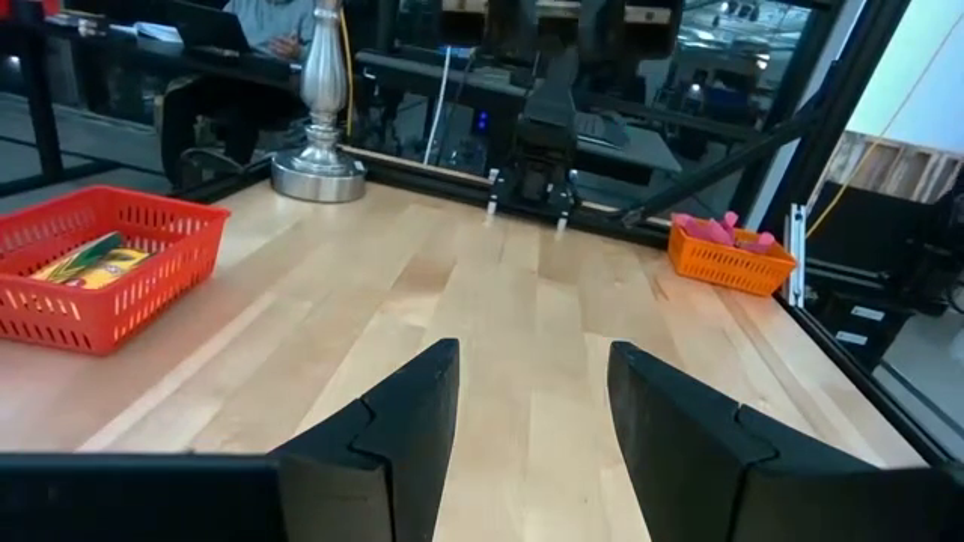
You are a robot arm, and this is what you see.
To center on the red tray at (62,316), the arm must translate left.
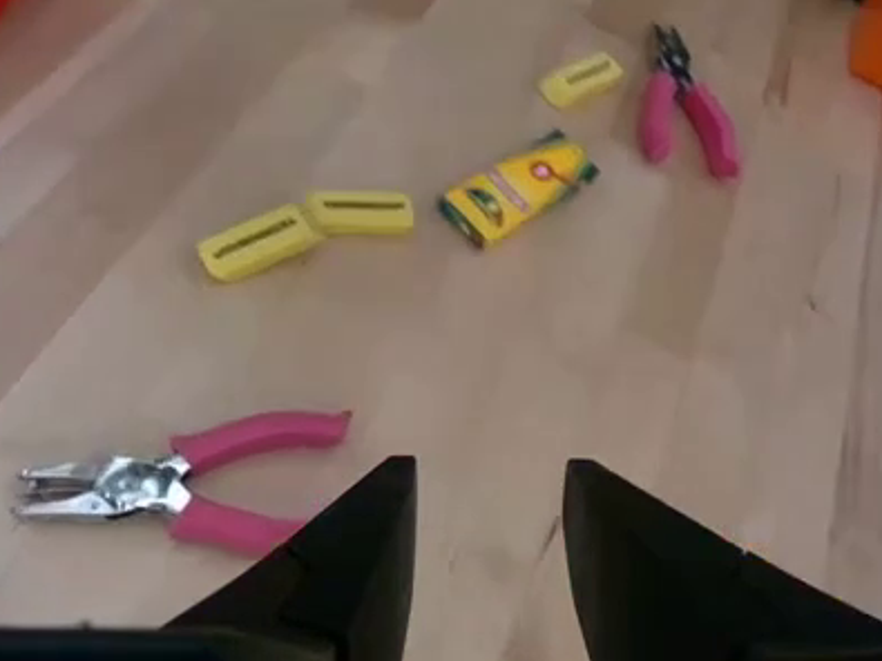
To center on the yellow crayon box at (539,177), the arm must translate right.
